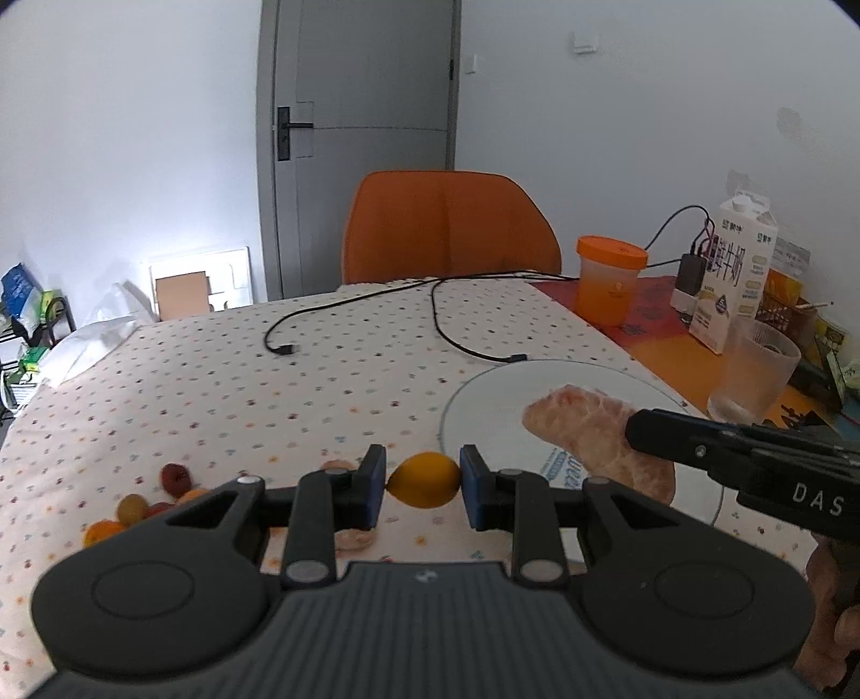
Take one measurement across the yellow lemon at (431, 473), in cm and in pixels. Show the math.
Real size ≈ 2.3 cm
Endpoints: (408, 504), (445, 455)
Apparent size = √((445 − 408)² + (504 − 455)²) = 61 px
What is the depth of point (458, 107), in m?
1.56
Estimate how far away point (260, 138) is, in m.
1.34
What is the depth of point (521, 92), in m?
1.16
